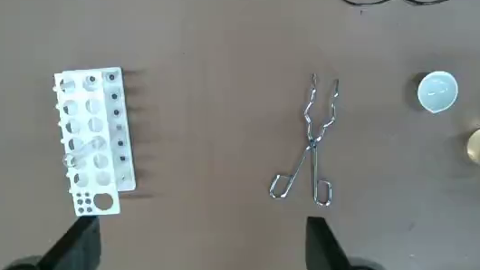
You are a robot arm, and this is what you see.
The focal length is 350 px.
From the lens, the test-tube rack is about 522 millimetres away.
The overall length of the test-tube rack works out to 222 millimetres.
